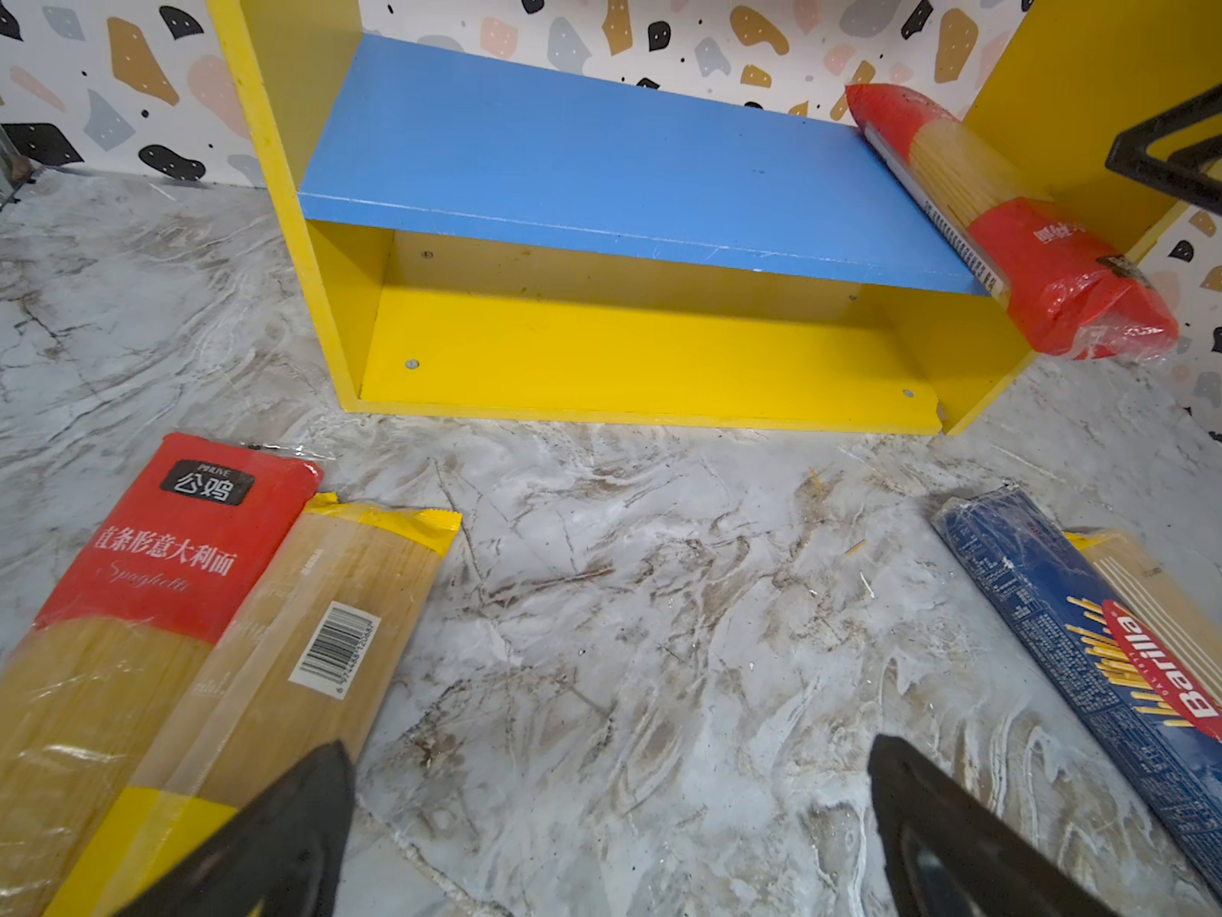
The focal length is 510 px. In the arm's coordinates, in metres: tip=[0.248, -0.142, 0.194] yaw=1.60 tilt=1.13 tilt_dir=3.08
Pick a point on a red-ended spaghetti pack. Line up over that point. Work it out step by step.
Red-ended spaghetti pack: pixel (1080, 300)
Where the gripper would land: (530, 857)
Offset right in the picture ≈ 0.265 m
Offset up in the picture ≈ 0.224 m
Picture right, in the arm's axes = (cos(yaw), sin(yaw)) = (cos(1.60), sin(1.60)) = (-0.029, 1.000)
Picture up, in the arm's axes = (-sin(yaw), cos(yaw)) = (-1.000, -0.029)
Move = offset right × picture right + offset up × picture up = 0.265 × (-0.029, 1.000) + 0.224 × (-1.000, -0.029) = (-0.232, 0.259) m
Goal = tip + move = (0.248, -0.142) + (-0.232, 0.259) = (0.016, 0.117) m
Distance to move = √((-0.232)² + 0.259²) = 0.348 m
Lined up before the move (within 0.02 m)? 0.348 ≥ 0.02, so no
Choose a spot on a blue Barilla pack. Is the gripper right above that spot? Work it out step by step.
Blue Barilla pack: pixel (994, 526)
Where the gripper would land: (530, 857)
Offset right in the picture ≈ 0.303 m
Offset up in the picture ≈ 0.176 m
Picture right, in the arm's axes = (cos(yaw), sin(yaw)) = (cos(1.60), sin(1.60)) = (-0.029, 1.000)
Picture up, in the arm's axes = (-sin(yaw), cos(yaw)) = (-1.000, -0.029)
Move = offset right × picture right + offset up × picture up = 0.303 × (-0.029, 1.000) + 0.176 × (-1.000, -0.029) = (-0.185, 0.298) m
Goal = tip + move = (0.248, -0.142) + (-0.185, 0.298) = (0.063, 0.156) m
Distance to move = √((-0.185)² + 0.298²) = 0.351 m
Lined up (within 0.02 m)? 0.351 ≥ 0.02, so no
